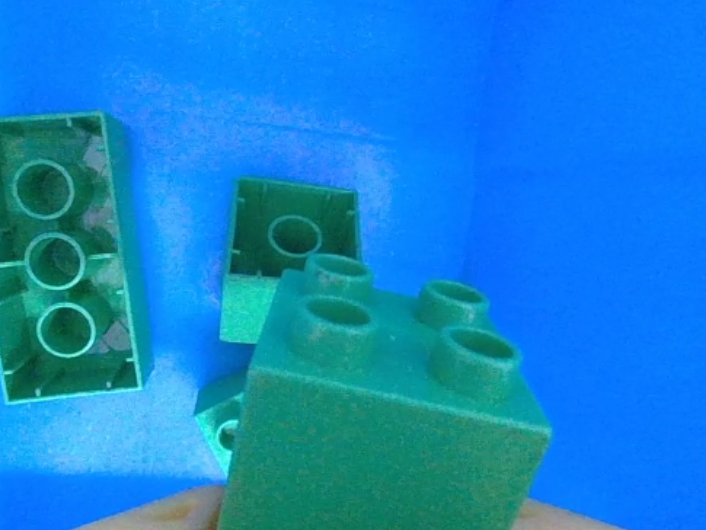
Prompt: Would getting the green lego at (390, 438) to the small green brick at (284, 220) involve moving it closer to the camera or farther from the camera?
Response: farther

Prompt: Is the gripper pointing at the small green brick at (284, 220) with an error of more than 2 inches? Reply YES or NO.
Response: NO

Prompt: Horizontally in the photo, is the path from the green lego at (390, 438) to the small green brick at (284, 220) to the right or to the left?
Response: left

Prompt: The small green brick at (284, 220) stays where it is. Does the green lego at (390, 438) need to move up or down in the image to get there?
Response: up

